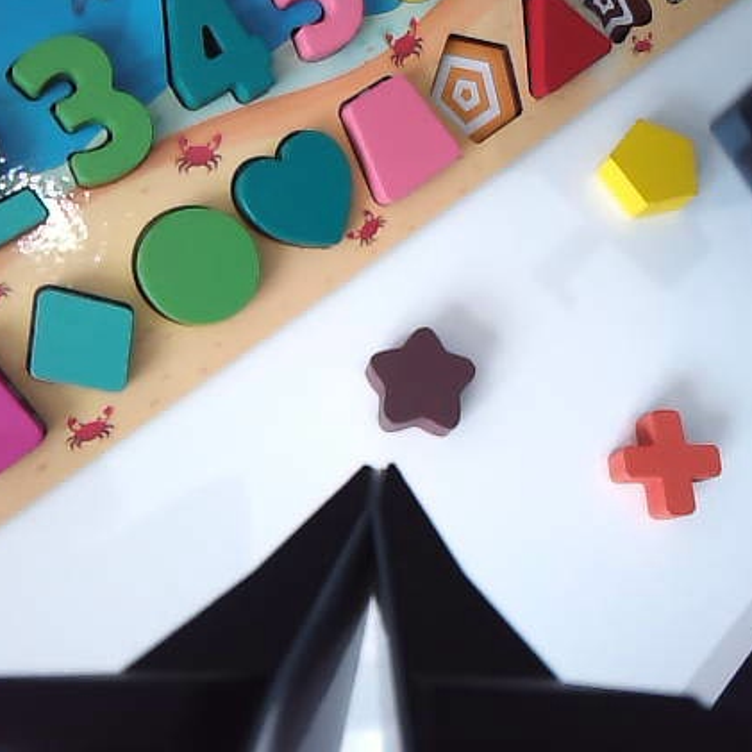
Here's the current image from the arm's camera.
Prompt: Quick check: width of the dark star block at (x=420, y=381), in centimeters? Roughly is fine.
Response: Approx. 3 cm

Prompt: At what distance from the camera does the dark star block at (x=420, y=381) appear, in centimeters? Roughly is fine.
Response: Approx. 26 cm

